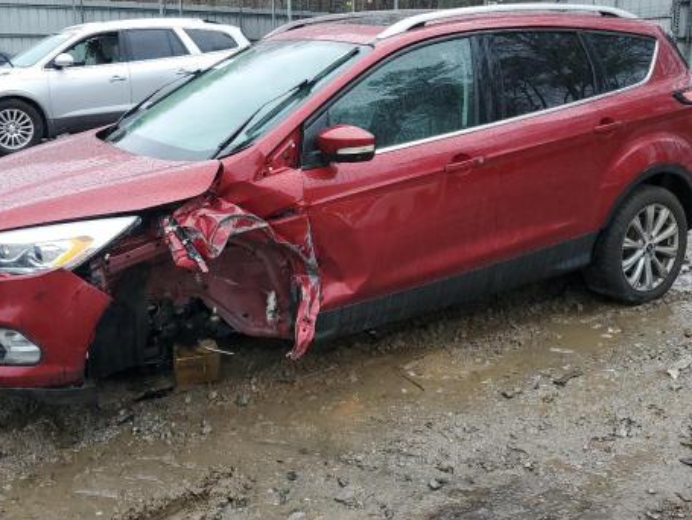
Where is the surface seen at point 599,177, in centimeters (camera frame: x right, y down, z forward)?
(139, -46, 423)

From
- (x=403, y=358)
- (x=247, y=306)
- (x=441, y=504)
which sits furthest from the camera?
(x=403, y=358)

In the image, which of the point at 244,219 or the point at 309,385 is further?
the point at 309,385

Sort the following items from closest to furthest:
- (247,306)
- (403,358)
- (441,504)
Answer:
(441,504) → (247,306) → (403,358)

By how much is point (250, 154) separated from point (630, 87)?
95.7 inches

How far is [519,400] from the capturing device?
12.0ft

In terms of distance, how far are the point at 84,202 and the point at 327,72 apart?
1.30m

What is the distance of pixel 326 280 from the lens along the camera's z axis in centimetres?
338

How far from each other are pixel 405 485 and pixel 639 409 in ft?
4.13

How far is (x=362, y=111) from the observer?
349 centimetres

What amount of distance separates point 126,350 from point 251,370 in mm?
809

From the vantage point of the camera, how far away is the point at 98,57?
10117 millimetres

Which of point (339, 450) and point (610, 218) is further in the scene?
point (610, 218)

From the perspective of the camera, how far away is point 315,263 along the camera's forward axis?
10.9ft

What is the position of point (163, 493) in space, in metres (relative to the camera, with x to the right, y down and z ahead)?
(-0.70, 0.90, 2.92)

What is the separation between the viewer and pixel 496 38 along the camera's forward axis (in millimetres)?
3958

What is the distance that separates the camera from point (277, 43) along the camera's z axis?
4242 millimetres

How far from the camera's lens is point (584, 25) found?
4345 millimetres

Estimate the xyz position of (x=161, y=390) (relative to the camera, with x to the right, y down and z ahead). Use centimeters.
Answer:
(-89, 62, 362)

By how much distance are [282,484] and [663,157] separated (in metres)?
2.96

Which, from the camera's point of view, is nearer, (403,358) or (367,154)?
(367,154)

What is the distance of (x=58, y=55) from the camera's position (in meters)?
9.83

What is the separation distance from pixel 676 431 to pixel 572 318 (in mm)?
1238
